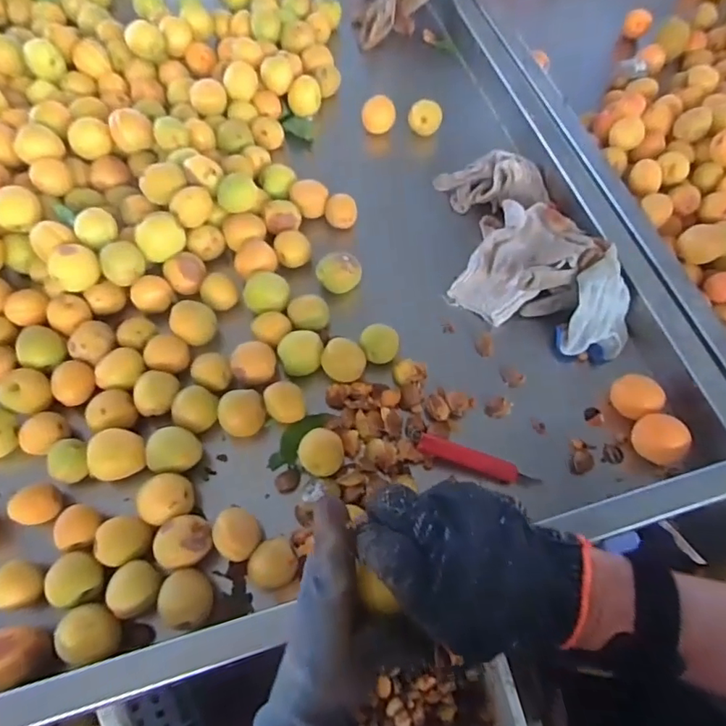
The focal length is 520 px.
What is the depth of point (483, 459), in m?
0.466
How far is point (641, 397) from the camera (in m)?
0.493
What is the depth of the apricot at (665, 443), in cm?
48.3
